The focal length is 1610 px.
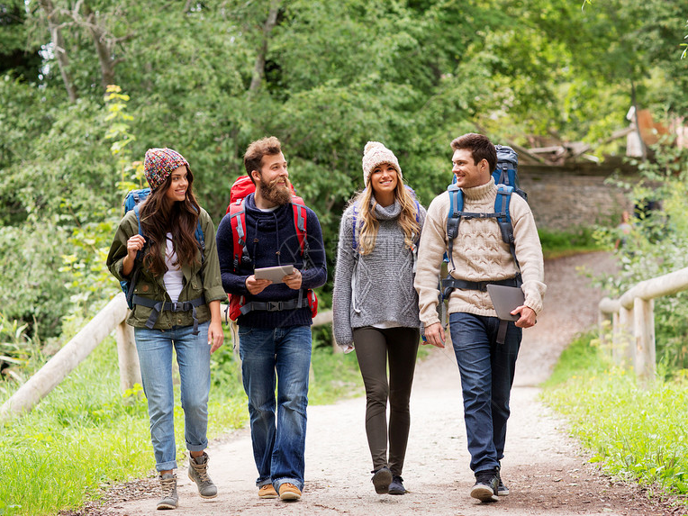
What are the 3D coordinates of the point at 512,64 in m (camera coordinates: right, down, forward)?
(4.66, -5.34, 44.33)

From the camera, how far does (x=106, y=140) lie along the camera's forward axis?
22853mm

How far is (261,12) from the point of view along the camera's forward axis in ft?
81.5

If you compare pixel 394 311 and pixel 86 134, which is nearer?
pixel 394 311

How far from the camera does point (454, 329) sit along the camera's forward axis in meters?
8.43

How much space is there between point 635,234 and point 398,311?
14175 millimetres

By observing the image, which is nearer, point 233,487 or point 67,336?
point 233,487

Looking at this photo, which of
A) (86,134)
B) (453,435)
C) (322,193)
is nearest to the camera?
(453,435)

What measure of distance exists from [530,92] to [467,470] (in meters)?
37.8

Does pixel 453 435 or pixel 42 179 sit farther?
pixel 42 179

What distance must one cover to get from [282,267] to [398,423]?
121 centimetres

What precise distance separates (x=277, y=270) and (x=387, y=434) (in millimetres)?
1185

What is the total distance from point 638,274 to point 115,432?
12201 mm

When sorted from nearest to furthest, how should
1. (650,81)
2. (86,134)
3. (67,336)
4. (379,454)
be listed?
(379,454) → (67,336) → (86,134) → (650,81)

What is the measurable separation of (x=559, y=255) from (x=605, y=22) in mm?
9612

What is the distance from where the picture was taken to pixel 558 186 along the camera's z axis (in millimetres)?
56323

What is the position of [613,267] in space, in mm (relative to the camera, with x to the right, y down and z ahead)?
(6991, 257, 41668)

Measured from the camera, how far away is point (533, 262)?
8294mm

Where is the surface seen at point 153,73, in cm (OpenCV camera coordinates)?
(-281, -272, 2373)

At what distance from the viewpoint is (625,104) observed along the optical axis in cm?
5260

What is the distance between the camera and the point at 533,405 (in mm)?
15198

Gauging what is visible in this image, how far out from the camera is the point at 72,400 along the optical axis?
42.4 ft

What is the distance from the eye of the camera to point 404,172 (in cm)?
2873
